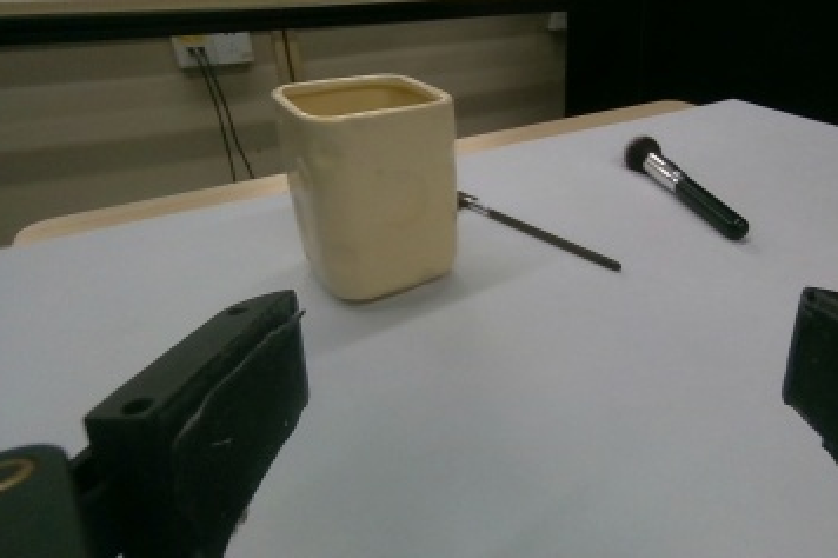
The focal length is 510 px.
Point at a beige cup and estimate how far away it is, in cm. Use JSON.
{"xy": [366, 128], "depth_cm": 24.0}
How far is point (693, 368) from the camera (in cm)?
25.2
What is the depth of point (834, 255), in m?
0.347
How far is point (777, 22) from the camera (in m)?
1.135
